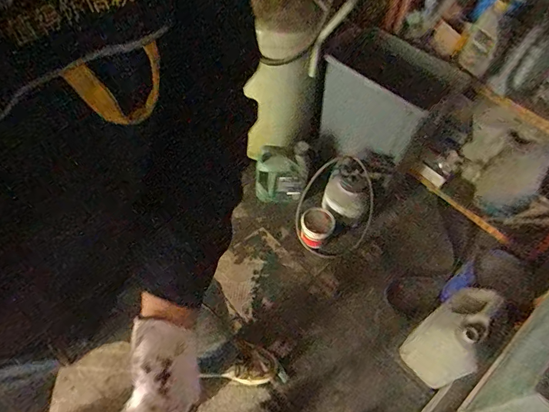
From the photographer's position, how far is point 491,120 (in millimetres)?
1396

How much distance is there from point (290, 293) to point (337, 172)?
0.500 m

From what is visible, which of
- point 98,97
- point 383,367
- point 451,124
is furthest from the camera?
point 451,124

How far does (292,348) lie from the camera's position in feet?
4.294

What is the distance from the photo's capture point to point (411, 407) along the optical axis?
1172 mm

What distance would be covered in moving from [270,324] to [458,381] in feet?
2.018

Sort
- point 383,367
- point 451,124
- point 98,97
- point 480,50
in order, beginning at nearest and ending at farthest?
point 98,97
point 480,50
point 383,367
point 451,124

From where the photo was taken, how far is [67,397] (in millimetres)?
1150

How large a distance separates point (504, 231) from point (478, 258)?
0.140m

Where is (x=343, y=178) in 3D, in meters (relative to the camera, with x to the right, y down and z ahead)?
(0.264, -0.105, 1.441)

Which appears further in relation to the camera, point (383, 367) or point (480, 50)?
point (383, 367)

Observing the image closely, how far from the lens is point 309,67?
142.0 centimetres

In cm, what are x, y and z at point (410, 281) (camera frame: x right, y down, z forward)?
(52.0, 28.9, 143.1)

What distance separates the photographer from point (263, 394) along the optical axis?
1203 millimetres

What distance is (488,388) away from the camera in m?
0.654

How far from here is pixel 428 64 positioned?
4.856ft

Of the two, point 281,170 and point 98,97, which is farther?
point 281,170

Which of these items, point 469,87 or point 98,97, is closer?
point 98,97

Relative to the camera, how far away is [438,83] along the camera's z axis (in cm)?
148.3

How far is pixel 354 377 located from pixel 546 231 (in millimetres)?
822

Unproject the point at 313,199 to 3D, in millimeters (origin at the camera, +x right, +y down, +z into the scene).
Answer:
(165, -27, 1600)

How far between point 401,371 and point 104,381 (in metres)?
0.969

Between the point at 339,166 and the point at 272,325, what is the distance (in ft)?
2.099
